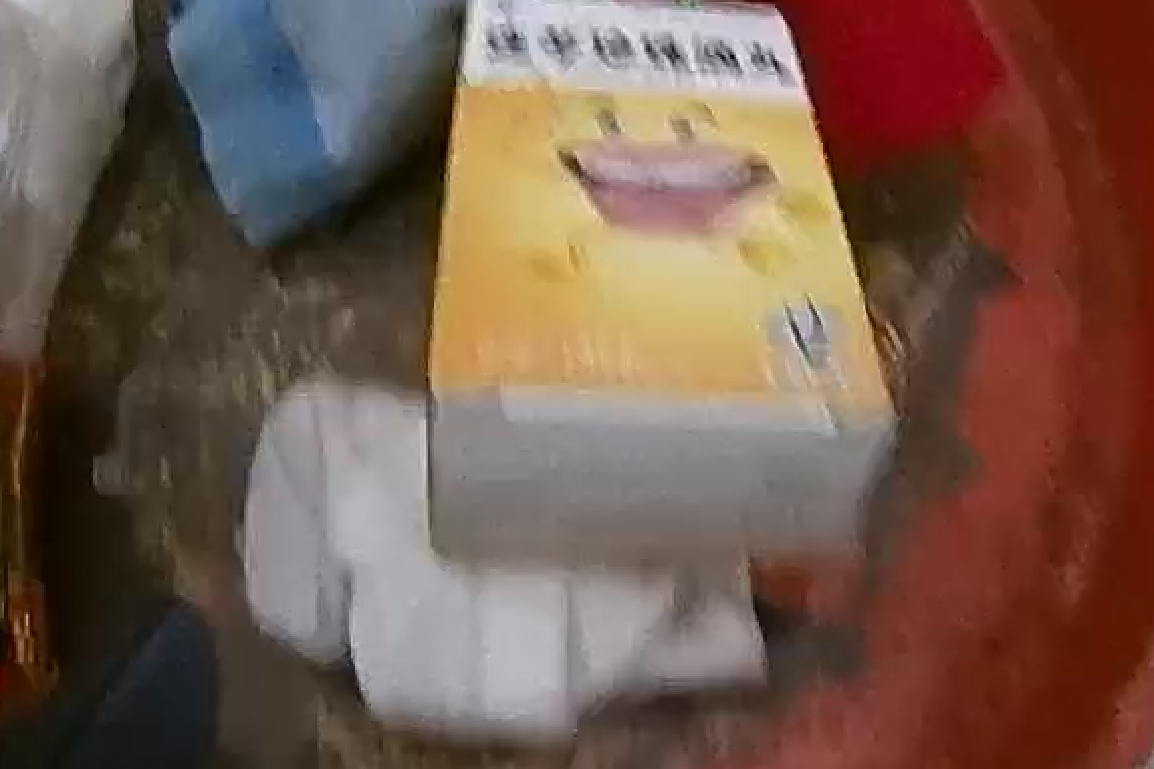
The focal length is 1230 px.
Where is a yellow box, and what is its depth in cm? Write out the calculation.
Location: (655, 357)
Edges: (439, 273), (855, 273)
Apparent size = 855 - 439 = 416 px
Physical size ~ 4.9 cm
Distance from the camera = focal length * physical size / apparent size = 1230 * 4.9 / 416 = 14.5 cm
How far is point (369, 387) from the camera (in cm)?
19.8
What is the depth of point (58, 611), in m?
0.173
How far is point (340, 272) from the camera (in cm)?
20.8
